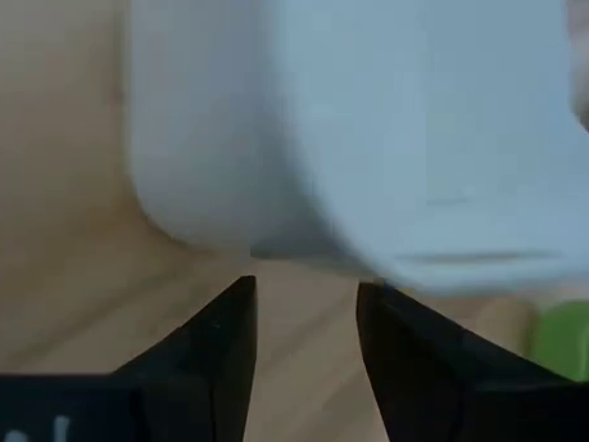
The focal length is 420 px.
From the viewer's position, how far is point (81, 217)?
98mm

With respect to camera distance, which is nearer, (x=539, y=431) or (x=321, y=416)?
(x=539, y=431)

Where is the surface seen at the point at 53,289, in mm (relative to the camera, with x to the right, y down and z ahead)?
(-56, 16, 93)

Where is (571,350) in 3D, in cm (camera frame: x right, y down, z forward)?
(13.0, 6.0, 19.9)

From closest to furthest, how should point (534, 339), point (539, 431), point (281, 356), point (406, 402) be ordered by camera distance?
1. point (539, 431)
2. point (406, 402)
3. point (281, 356)
4. point (534, 339)

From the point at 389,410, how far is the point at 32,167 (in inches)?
3.73

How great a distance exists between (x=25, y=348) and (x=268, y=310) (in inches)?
2.58

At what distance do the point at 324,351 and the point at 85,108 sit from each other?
0.103 m

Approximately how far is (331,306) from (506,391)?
9.3 cm

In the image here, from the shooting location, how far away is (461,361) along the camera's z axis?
64 millimetres

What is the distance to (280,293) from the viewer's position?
0.431 ft

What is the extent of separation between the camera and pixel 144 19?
4.05 inches

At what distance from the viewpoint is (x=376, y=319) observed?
90 mm

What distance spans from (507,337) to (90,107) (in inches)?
8.31

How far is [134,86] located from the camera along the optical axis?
0.105m

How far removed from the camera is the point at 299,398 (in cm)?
13.3

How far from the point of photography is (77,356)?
0.096 metres

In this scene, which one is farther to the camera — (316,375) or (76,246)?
(316,375)

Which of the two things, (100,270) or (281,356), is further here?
(281,356)

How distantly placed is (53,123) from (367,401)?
134 mm

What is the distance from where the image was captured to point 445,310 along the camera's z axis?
0.601ft

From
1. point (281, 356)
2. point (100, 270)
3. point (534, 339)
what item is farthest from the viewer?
point (534, 339)

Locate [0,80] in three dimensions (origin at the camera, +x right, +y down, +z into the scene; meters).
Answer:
(-0.066, -0.032, 0.090)
